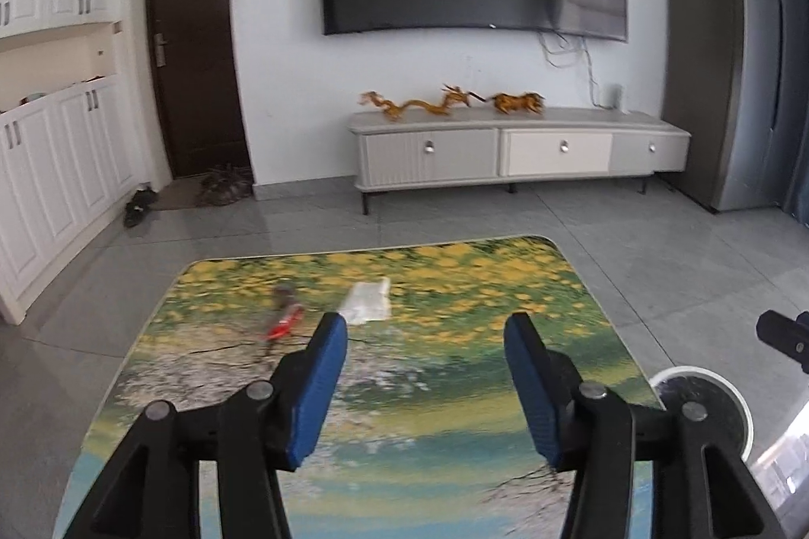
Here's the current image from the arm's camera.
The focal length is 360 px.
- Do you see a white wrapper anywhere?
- Yes
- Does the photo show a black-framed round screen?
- No
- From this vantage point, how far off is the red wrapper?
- 37.9 centimetres
